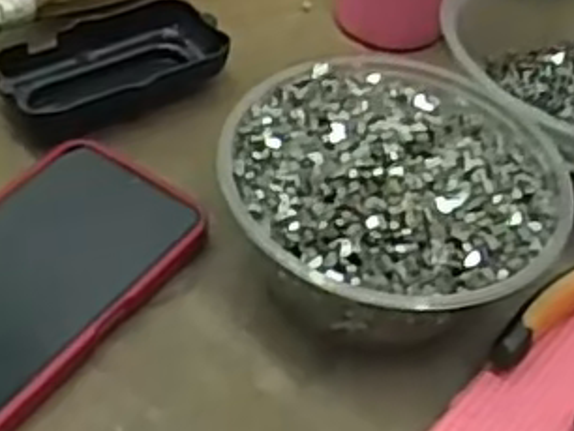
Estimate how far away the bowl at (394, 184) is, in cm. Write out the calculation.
Edge pixels: (220, 192), (573, 192)
True size ≈ 14.3 cm
Apparent size = 573 - 220 = 353 px
Focal length ≈ 1130 px
Distance = focal length * true size / apparent size = 1130 * 14.3 / 353 = 45.8 cm
